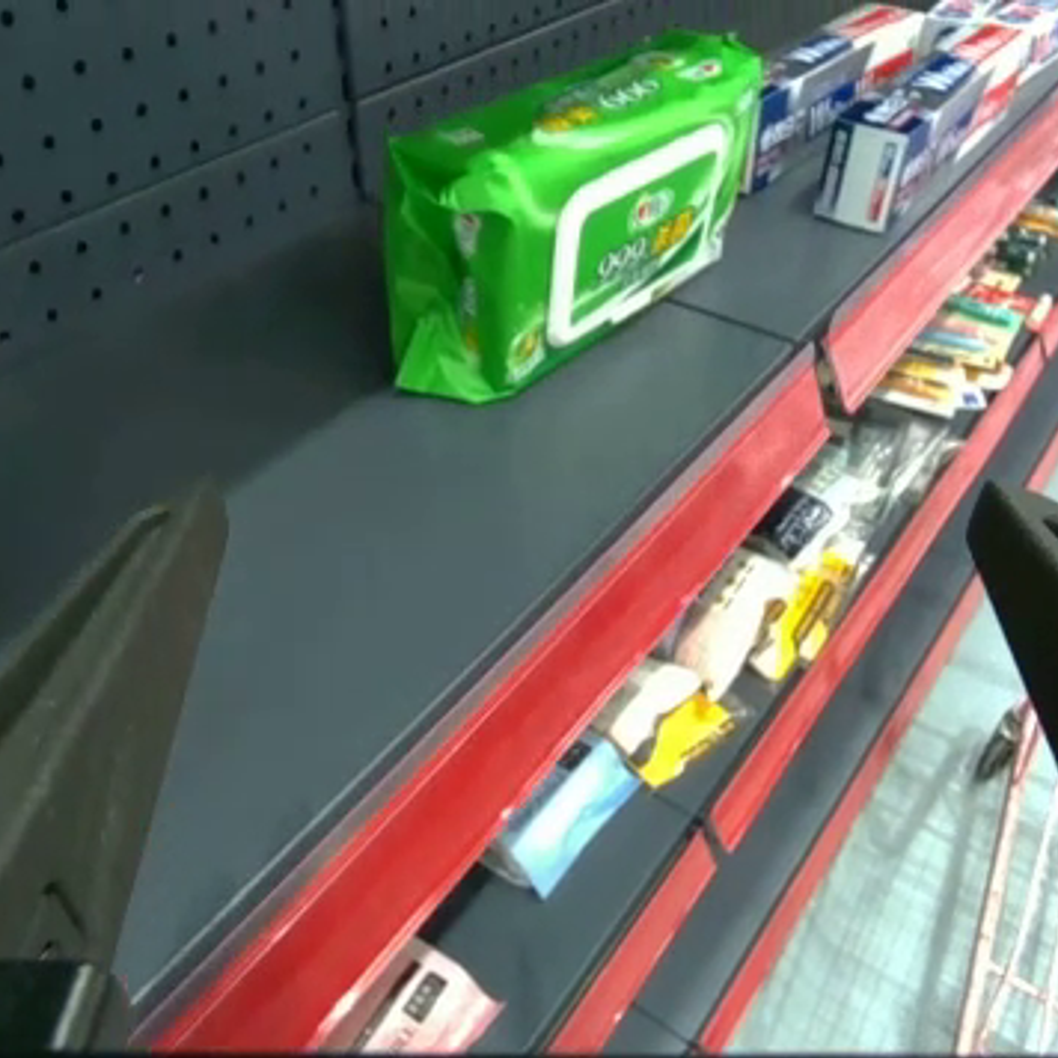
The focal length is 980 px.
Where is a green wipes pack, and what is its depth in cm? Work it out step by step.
Pixel: (563, 194)
Opposite edges: (528, 90), (617, 320)
Apparent size = √((617 - 528)² + (320 - 90)²) = 247 px
True size ≈ 10.6 cm
Distance = focal length · true size / apparent size = 980 · 10.6 / 247 = 42.1 cm
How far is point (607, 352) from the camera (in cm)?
46.6
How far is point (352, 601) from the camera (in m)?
0.350
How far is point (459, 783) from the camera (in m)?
0.318
